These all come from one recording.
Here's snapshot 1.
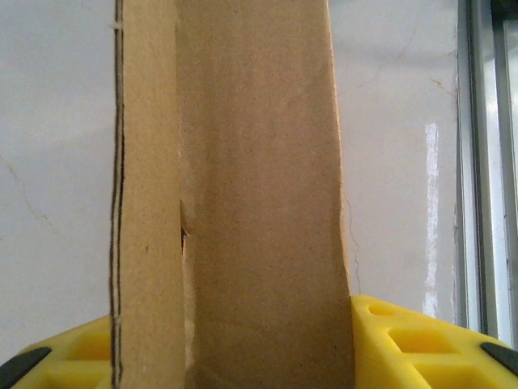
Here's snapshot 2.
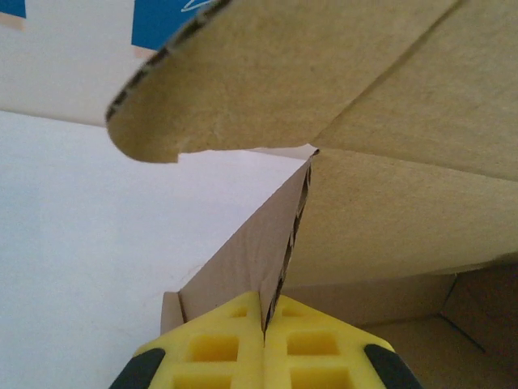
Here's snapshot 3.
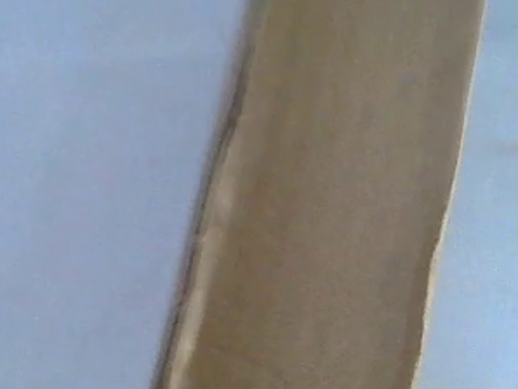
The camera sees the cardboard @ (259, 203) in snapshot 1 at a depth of 9 cm.
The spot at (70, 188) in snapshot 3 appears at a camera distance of 34 cm.
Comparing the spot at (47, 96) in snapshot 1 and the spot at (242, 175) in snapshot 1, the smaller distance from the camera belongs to the spot at (242, 175) in snapshot 1.
